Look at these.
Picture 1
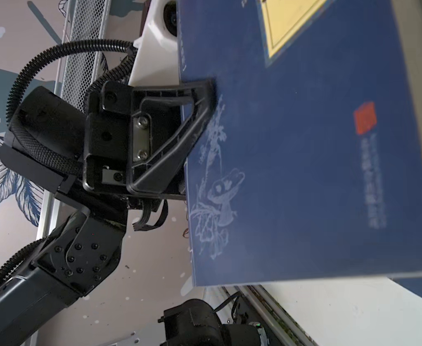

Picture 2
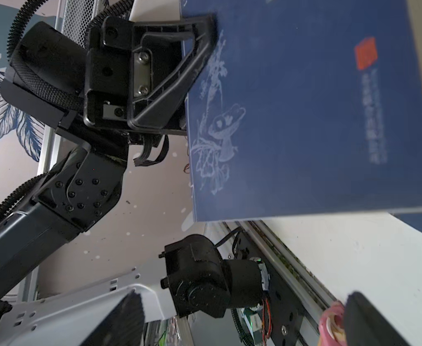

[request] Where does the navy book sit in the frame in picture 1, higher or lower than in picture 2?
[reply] lower
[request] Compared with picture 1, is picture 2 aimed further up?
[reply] no
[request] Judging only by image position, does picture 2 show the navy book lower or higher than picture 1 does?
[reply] higher
